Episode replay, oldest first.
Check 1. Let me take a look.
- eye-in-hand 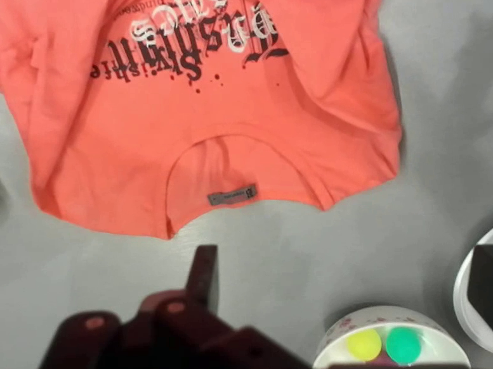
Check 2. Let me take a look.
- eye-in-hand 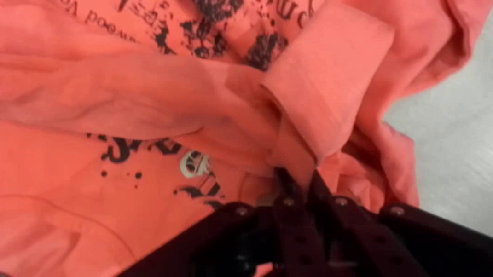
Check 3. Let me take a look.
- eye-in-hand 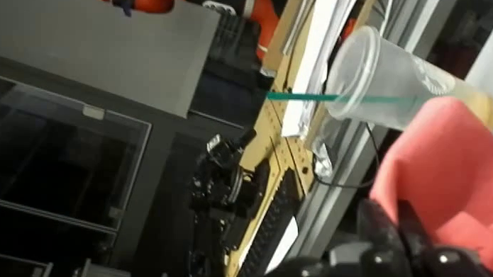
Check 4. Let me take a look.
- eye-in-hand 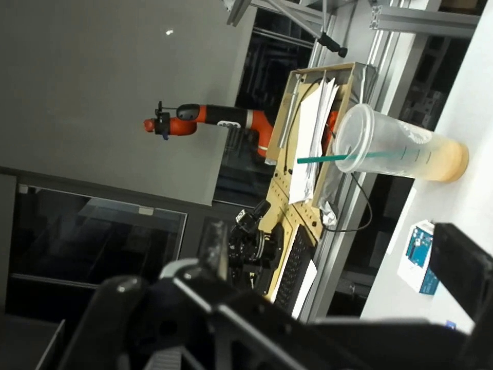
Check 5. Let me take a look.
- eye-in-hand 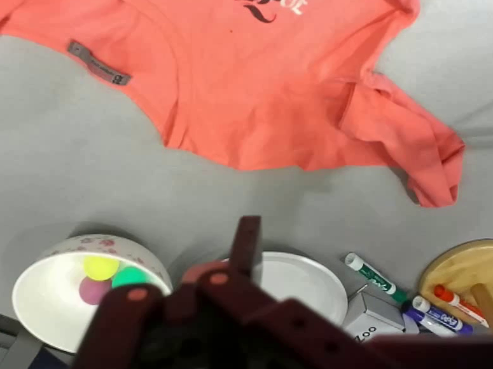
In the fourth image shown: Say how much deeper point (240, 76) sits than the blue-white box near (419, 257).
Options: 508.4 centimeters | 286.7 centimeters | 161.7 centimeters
161.7 centimeters
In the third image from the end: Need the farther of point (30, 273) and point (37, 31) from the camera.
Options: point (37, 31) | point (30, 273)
point (30, 273)
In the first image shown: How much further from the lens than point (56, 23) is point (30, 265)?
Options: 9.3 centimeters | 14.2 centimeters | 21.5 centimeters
14.2 centimeters
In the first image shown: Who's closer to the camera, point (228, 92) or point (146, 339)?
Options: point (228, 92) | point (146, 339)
point (146, 339)
